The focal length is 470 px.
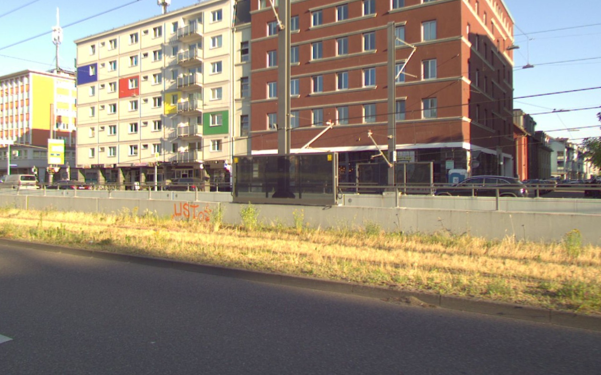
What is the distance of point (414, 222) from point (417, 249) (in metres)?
1.50

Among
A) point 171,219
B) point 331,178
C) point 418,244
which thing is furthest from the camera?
point 171,219

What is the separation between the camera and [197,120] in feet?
175

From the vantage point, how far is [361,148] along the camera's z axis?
42284 mm

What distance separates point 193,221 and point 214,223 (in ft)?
3.13

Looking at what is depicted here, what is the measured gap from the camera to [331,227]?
11.1 meters

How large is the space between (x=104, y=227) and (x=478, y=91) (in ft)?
128

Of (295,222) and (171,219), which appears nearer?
(295,222)

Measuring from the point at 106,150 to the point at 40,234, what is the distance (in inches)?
2169

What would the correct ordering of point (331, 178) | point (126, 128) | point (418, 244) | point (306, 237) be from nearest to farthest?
point (418, 244) < point (306, 237) < point (331, 178) < point (126, 128)

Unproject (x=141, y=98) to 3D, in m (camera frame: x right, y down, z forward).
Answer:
(-19.88, -10.85, 57.36)

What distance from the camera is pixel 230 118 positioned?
5005cm

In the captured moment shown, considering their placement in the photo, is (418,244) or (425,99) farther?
(425,99)

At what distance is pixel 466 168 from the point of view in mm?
39077

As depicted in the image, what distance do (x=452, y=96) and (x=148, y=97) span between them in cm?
3605

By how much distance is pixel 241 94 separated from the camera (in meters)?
49.9

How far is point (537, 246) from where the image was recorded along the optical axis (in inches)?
337

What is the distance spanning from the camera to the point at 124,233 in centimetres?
1124

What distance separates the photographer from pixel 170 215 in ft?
45.4

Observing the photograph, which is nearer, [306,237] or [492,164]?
[306,237]

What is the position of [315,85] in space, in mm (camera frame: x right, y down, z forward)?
(1357, -9466, 44810)

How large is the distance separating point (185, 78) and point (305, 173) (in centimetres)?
4419

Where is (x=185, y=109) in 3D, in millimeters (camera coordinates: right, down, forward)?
(-12993, -8571, 52239)
